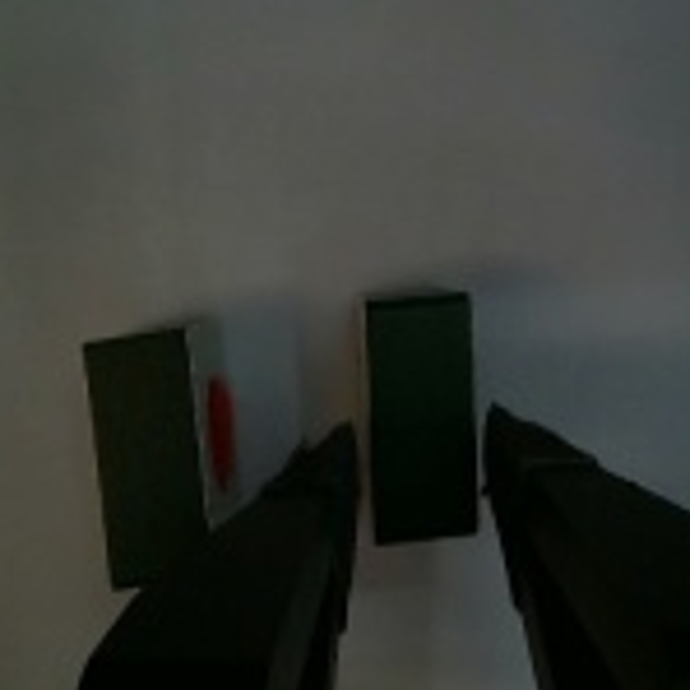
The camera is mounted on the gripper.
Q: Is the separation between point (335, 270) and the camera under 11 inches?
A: yes
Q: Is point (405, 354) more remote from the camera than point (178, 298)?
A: no
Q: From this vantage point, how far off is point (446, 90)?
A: approx. 6.3 inches
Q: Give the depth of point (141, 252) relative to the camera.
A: approx. 6.4 inches
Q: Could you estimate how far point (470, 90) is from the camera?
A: approx. 6.3 inches
